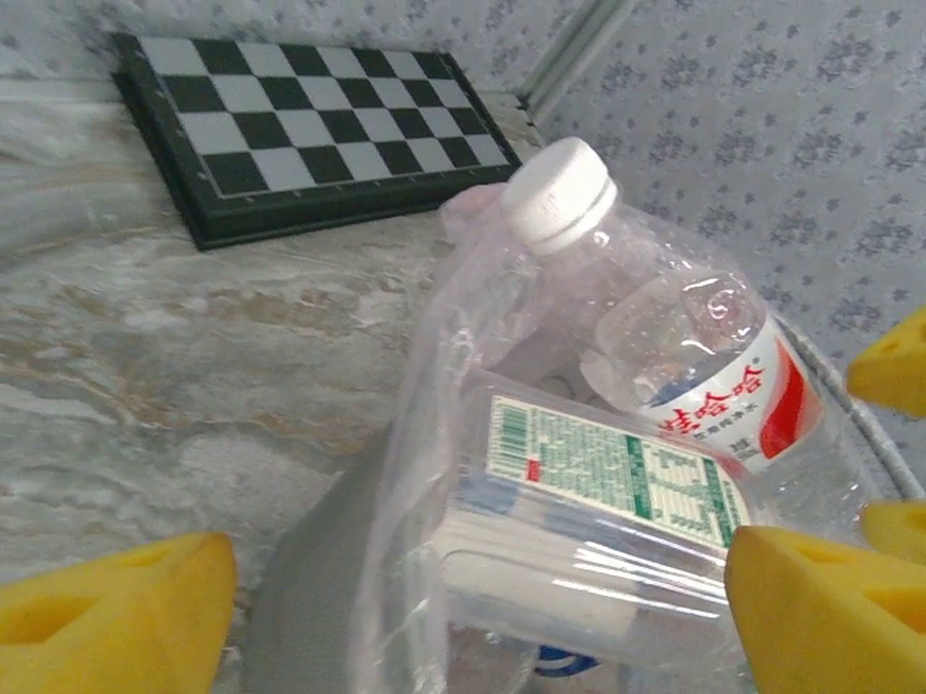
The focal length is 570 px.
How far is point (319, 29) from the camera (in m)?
0.543
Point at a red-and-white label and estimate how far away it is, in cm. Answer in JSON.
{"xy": [731, 399], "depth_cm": 17.3}
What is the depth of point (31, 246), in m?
0.374
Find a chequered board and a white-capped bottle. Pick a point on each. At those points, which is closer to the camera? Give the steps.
Chequered board: at (311, 123), depth ≈ 49.8 cm
White-capped bottle: at (680, 340), depth ≈ 16.7 cm
Comparison: 16.7 < 49.8
Closer to the camera: white-capped bottle
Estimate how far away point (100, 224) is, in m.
0.404
